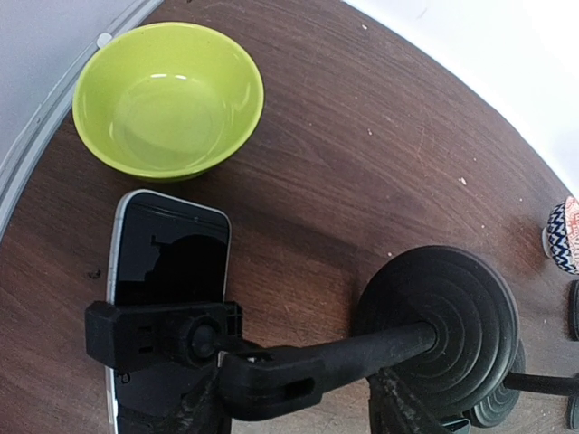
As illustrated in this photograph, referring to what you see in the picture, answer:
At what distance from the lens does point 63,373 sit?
0.449 feet

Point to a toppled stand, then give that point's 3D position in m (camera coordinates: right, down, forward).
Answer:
[439, 316], at (0.083, 0.053, 0.160)

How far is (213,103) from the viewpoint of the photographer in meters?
0.197

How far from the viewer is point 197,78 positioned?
19.1 cm

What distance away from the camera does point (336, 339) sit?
208 millimetres

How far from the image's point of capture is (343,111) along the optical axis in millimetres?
257

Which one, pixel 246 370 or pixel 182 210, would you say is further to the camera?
pixel 182 210

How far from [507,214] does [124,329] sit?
15.96 inches

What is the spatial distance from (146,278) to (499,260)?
0.348m

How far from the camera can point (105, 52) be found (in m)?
0.141

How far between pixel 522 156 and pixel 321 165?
1.209ft

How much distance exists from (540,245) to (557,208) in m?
0.061

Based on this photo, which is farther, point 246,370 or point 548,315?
point 548,315

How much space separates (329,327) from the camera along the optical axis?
208mm

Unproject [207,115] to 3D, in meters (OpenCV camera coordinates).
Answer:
(-0.063, -0.077, 0.196)

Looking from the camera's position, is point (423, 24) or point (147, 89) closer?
point (147, 89)

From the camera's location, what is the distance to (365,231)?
237mm

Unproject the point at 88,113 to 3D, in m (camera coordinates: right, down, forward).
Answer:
(-0.121, -0.065, 0.139)
